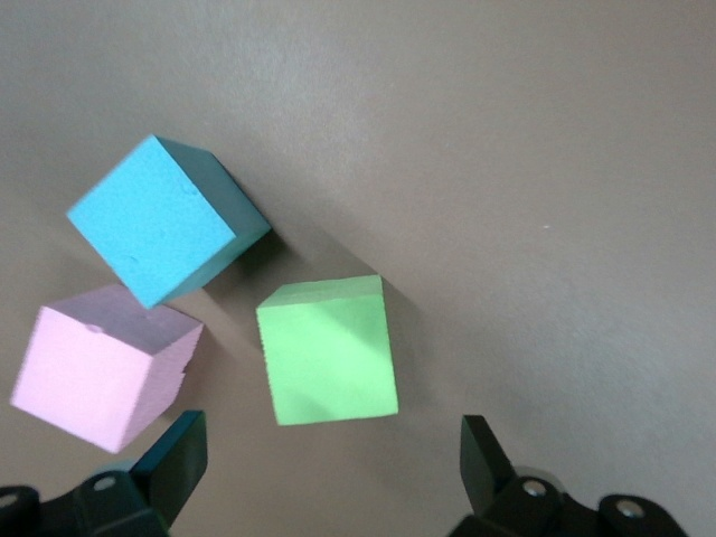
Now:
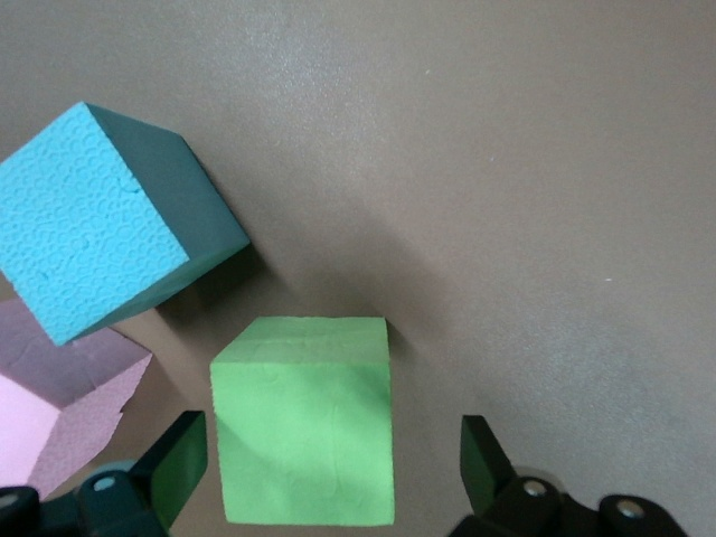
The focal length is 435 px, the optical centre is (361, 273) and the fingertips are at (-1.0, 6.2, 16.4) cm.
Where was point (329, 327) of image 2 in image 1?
[338, 283]
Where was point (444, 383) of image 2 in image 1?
[431, 320]
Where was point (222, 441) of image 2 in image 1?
[269, 364]
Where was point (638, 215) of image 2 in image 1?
[564, 175]
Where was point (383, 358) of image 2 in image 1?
[378, 292]
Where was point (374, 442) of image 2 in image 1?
[377, 353]
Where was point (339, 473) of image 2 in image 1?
[354, 379]
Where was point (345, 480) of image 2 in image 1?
[359, 384]
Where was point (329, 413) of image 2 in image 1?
[343, 335]
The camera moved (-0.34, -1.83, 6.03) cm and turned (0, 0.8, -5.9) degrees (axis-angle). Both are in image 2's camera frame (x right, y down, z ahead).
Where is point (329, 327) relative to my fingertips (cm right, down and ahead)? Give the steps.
In image 1: (338, 283)
Lens distortion: small
Without the rotation = (338, 283) rotated by (0, -0.8, 5.9) degrees = (331, 280)
Disparity in y = 280 - 327 = -47 px
Pixels from centre = 280 - 273 = 7 px
Depth = (focal length * move down - pixels from centre * move ahead) / disparity = (435 * (-1.83) - 7 * 6.03) / (-47) = (-796.05 - 42.21) / (-47) = -838.26 / (-47) = 17.8 cm
Right of the camera = (x - centre x) * depth / focal length = (329 - 361) * 17.8 / 435 = -1.3 cm
Down from the camera = (y - centre y) * depth / focal length = (327 - 273) * 17.8 / 435 = 2.2 cm
Offset = (right, down, depth) - fingertips = (-1.3, 2.2, 17.8) - (-1.0, 6.2, 16.4) = (-0.3, -4.0, 1.4) cm
Between the fingers? no
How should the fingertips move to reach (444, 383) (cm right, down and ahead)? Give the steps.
In image 1: (431, 320)
Lens distortion: small
Without the rotation = (431, 320) rotated by (0, -0.8, 5.9) degrees = (420, 327)
Disparity in y = 327 - 383 = -56 px
Pixels from centre = 327 - 273 = 54 px
Depth = (focal length * move down - pixels from centre * move ahead) / disparity = (435 * (-1.83) - 54 * 6.03) / (-56) = (-796.05 - 325.62) / (-56) = -1121.67 / (-56) = 20.0 cm
Right of the camera = (x - centre x) * depth / focal length = (444 - 361) * 20.0 / 435 = 3.8 cm
Down from the camera = (y - centre y) * depth / focal length = (383 - 273) * 20.0 / 435 = 5.1 cm
Offset = (right, down, depth) - fingertips = (3.8, 5.1, 20.0) - (-1.0, 6.2, 16.4) = (4.8, -1.1, 3.6) cm
Between the fingers? no
